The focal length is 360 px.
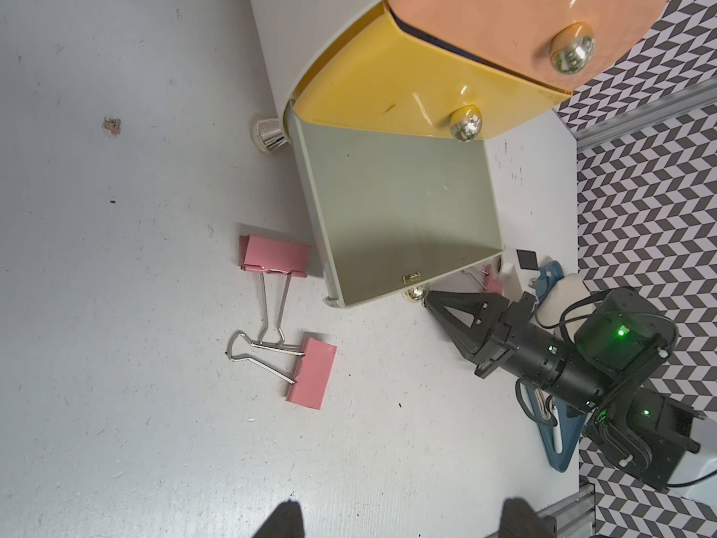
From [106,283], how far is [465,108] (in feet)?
0.84

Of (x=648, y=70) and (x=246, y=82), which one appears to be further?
(x=648, y=70)

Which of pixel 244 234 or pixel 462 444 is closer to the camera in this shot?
pixel 244 234

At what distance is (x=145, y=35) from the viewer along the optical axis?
273 mm

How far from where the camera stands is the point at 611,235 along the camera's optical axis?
762mm

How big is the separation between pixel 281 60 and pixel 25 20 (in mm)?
150

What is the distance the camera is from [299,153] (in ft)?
0.76

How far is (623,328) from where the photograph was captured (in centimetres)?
31.8

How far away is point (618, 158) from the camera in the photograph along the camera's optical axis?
78.1cm

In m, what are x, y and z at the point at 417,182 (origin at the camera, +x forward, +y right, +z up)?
(0.352, 0.059, 0.075)

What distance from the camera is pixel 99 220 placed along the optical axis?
0.24 m

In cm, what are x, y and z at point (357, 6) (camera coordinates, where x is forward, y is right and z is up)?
(16.7, 0.1, 10.5)

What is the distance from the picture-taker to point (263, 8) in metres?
0.23

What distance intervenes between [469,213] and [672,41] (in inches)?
22.26

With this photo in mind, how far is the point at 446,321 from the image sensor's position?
15.42 inches

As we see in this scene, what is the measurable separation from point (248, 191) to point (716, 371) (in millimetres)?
822

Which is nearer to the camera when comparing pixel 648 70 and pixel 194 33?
pixel 194 33

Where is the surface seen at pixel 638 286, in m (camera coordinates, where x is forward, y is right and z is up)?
(0.713, 0.580, -0.035)

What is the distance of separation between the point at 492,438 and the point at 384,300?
26.5 cm

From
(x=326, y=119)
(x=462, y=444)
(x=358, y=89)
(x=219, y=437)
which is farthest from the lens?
(x=462, y=444)

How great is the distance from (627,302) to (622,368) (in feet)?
0.21

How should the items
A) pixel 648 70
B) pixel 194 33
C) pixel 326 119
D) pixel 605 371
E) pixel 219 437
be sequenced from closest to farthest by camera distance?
1. pixel 326 119
2. pixel 219 437
3. pixel 194 33
4. pixel 605 371
5. pixel 648 70

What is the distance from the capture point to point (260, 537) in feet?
0.24
